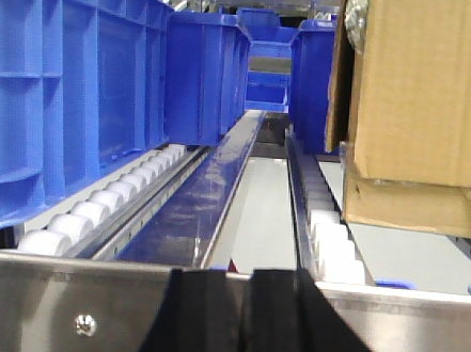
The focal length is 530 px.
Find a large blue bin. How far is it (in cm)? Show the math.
Pixel: (314, 43)
Opposite edges: (304, 147), (315, 20)
Size in pixels = √((315 − 304)² + (147 − 20)²) = 127 px
True size ≈ 16.5 cm
Depth = focal length × true size ÷ size in pixels = 530 × 16.5 ÷ 127 = 68.9 cm
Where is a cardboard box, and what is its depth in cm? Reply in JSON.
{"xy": [458, 98], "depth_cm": 34.4}
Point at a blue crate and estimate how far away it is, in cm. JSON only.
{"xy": [29, 84], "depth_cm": 31.7}
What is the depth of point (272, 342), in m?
0.088
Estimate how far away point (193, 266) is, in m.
0.262
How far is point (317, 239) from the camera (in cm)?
34.5
